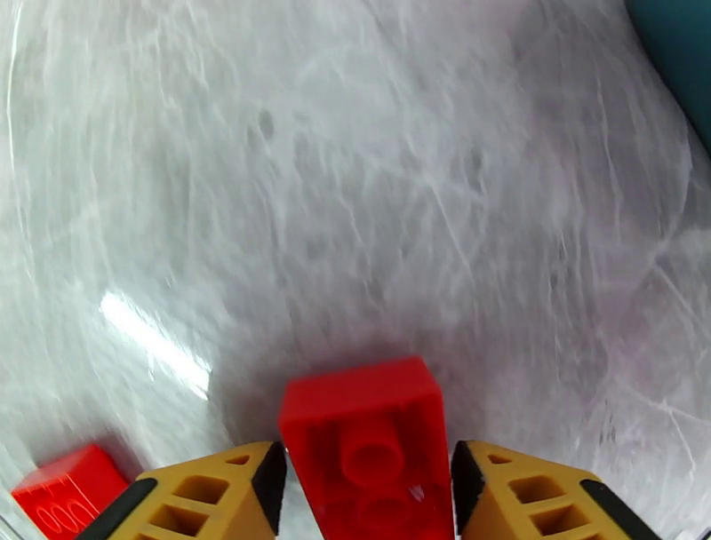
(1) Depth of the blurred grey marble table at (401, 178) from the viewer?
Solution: about 0.084 meters
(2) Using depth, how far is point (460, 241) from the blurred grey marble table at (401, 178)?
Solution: about 0.020 meters
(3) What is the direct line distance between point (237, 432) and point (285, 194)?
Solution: about 0.063 meters
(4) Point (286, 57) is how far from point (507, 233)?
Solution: about 0.069 meters
